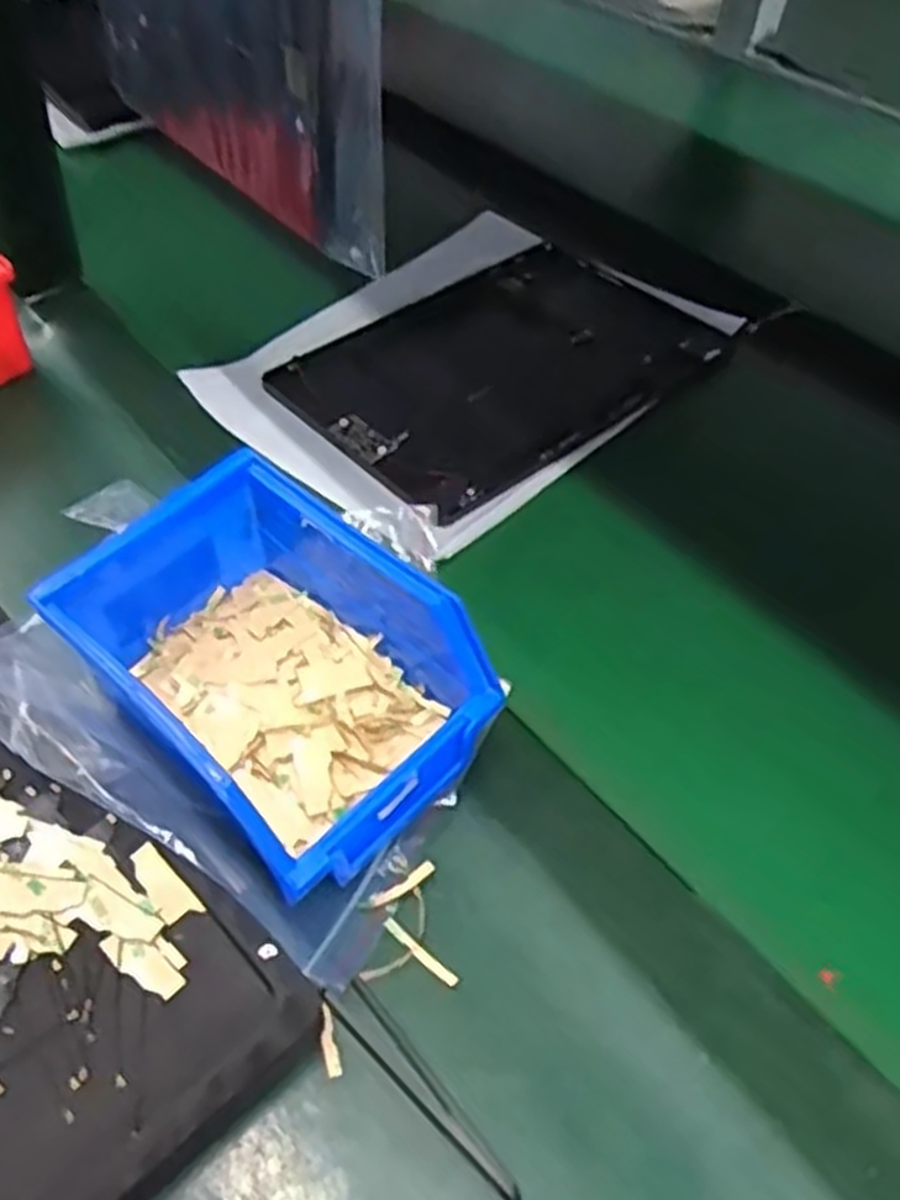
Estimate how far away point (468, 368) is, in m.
0.547
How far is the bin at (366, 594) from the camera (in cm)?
37.1
